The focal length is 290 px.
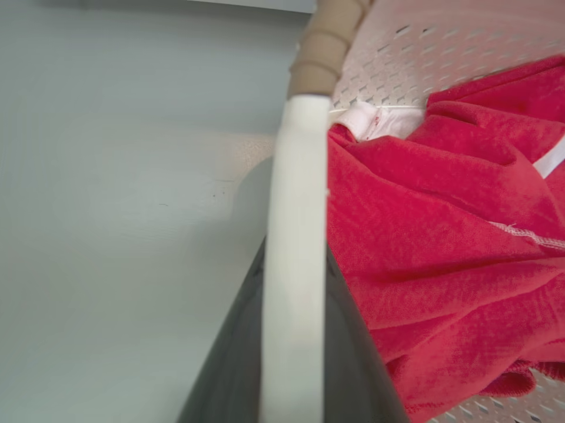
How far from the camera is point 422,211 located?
14.5 cm

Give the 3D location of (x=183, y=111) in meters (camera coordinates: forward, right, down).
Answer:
(0.197, -0.065, -0.066)

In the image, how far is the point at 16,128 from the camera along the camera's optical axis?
0.178m

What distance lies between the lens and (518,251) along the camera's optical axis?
14.1 cm

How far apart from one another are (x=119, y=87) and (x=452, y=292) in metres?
0.228

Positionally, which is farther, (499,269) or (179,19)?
(179,19)

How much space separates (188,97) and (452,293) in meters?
0.195

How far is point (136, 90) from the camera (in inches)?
7.56

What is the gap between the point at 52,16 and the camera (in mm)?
179

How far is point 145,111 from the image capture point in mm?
193

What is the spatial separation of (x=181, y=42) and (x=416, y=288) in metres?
0.207

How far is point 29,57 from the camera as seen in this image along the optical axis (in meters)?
0.177

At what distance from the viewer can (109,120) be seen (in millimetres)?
190

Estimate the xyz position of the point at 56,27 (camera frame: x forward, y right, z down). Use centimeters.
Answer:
(18.0, -14.0, -11.5)

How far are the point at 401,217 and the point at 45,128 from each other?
0.721ft

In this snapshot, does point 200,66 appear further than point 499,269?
Yes

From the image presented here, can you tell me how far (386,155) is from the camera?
0.157m

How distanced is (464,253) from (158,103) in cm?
20.5

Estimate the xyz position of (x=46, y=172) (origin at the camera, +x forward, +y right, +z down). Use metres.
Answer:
(0.182, -0.148, -0.025)
